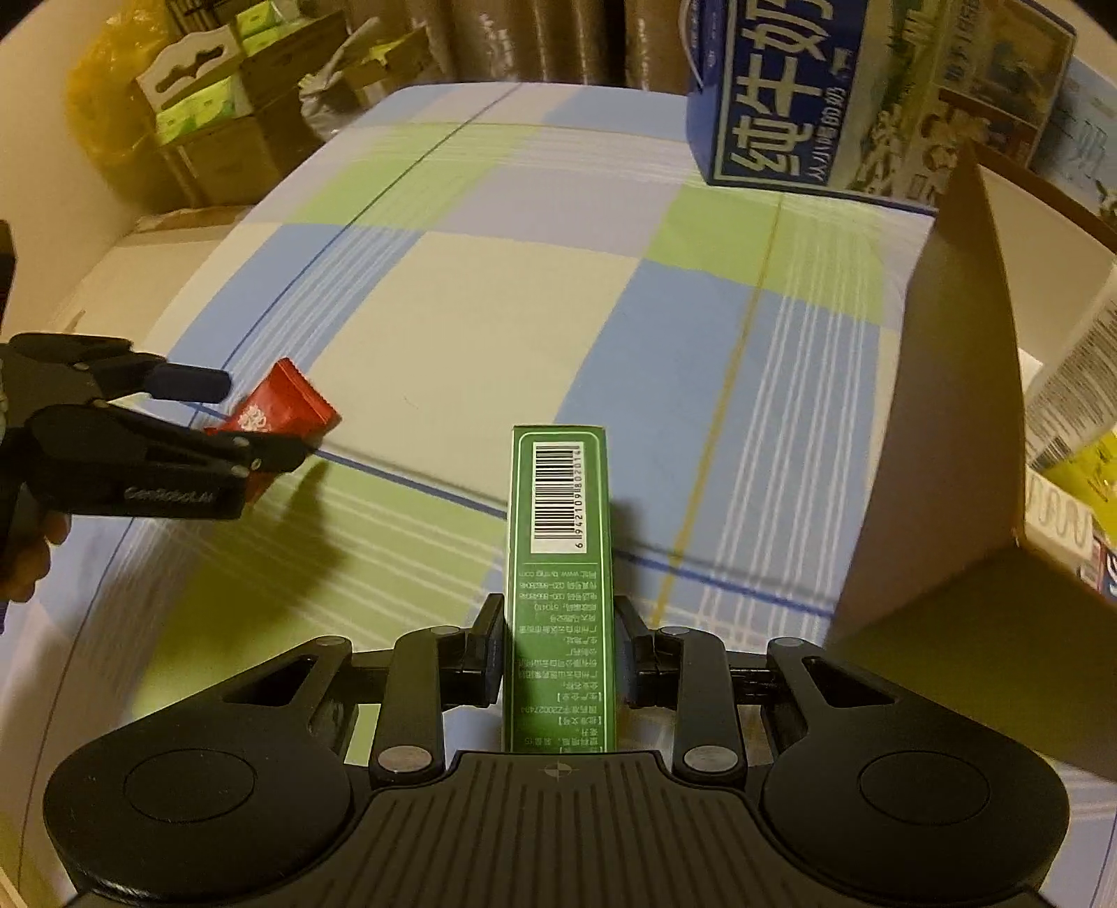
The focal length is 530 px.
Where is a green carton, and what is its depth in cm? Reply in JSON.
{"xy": [559, 559], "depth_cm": 13.4}
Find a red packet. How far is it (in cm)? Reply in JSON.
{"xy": [294, 406], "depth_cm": 23.8}
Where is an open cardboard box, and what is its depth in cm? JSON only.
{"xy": [978, 420], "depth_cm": 11.0}
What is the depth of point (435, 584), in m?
0.210
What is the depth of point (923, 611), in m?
0.115
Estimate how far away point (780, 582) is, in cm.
19.6
